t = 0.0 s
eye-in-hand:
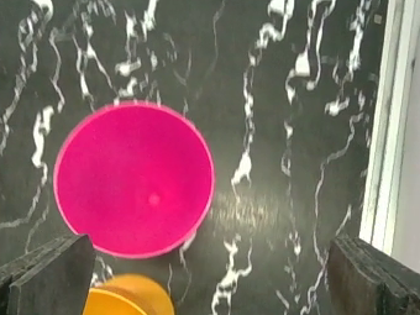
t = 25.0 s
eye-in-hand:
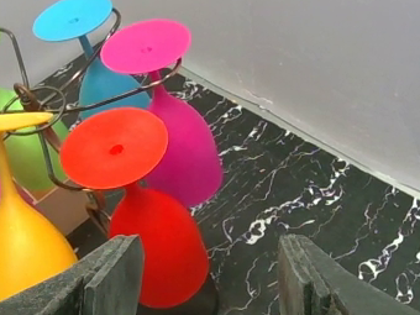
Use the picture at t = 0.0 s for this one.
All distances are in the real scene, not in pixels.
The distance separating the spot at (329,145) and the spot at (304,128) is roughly 2.7 centimetres.
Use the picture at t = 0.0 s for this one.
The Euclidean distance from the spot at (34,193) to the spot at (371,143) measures 29.9 centimetres.
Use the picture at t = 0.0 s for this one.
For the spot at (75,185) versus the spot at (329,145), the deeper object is the spot at (329,145).
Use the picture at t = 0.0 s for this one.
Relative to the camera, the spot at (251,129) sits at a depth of 43.3 centimetres.
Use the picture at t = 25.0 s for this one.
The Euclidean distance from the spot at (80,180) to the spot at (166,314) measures 32.1 centimetres.
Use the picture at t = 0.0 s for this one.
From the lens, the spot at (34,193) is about 42.0 centimetres away.
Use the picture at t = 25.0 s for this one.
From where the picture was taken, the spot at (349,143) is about 74.3 centimetres away.
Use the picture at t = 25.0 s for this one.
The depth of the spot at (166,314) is 58.8 centimetres.
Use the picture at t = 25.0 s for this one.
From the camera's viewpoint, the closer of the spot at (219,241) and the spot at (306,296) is the spot at (306,296).
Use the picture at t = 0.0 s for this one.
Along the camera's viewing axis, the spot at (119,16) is 44.9 centimetres out.
